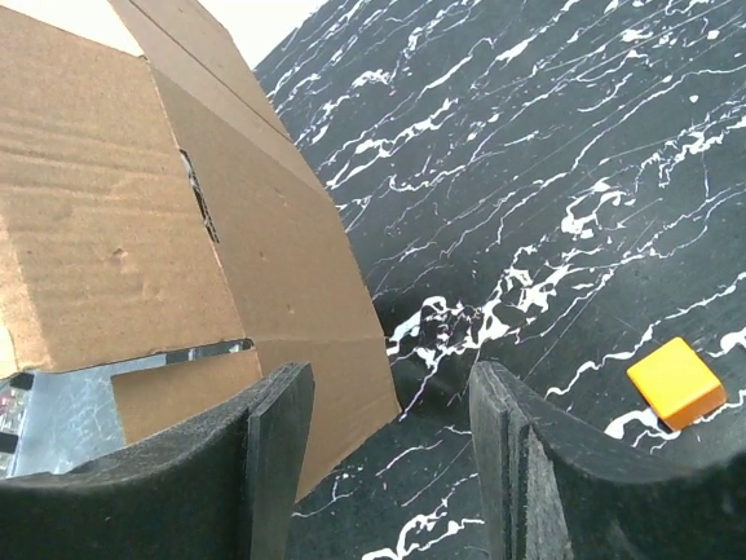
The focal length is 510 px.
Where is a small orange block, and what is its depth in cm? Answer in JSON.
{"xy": [675, 383], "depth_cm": 22.6}
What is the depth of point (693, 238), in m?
0.275
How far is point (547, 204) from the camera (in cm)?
34.1
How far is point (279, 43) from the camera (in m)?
0.738
